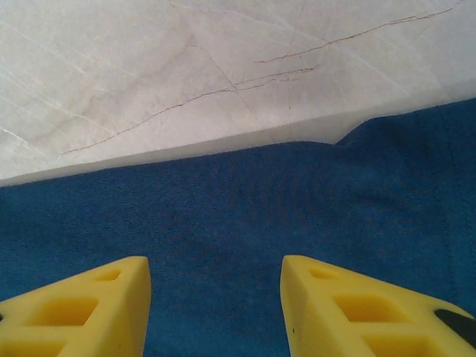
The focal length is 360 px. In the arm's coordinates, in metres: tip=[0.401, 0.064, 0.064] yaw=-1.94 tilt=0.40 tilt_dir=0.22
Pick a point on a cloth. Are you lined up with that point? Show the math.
Cloth: at (223, 194)
Going straight down, the gripper lands at: (242, 213)
Error right in the image ≈ -0.008 m
Error up in the image ≈ 0.008 m
Image right, in the arm's axes = (cos(yaw), sin(yaw)) = (cos(-1.94), sin(-1.94)) = (-0.361, -0.933)
Image up, in the arm's axes = (-sin(yaw), cos(yaw)) = (0.933, -0.361)
Move = error right × image right + error up × image up = -0.008 × (-0.361, -0.933) + 0.008 × (0.933, -0.361) = (0.010, 0.005) m
New position = tip + move = (0.401, 0.064) + (0.010, 0.005) = (0.411, 0.069) m
Distance to move = √(0.010² + 0.005²) = 0.011 m
Lined up (within 0.02 m)? 0.011 < 0.02, so yes
